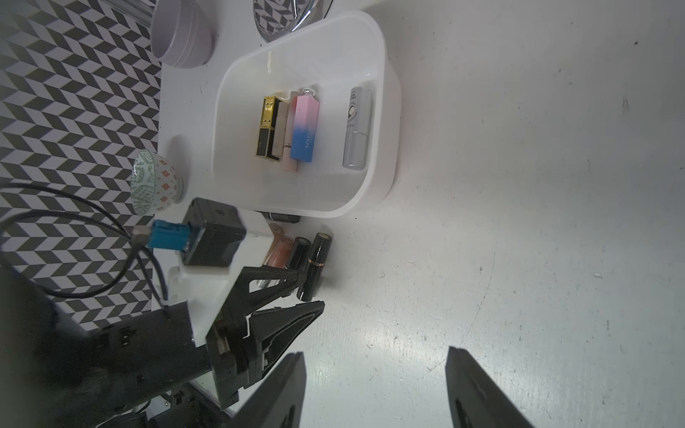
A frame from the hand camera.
Operator: Is the black lipstick at (318, 258) on the gripper's line, within 5 centimetres?
Robot: No.
Operator: Aligning with the white storage box at (385, 74). Lateral correction? Vertical correction (centimetres)? Digits only. Count right and up as positive.
Robot: (1.8, 10.2)
Operator: how far sideways is the gold-and-black lipstick at (267, 126) from the tool tip
Answer in centimetres. Digits only. Use signs: + is right.
Robot: -12.5
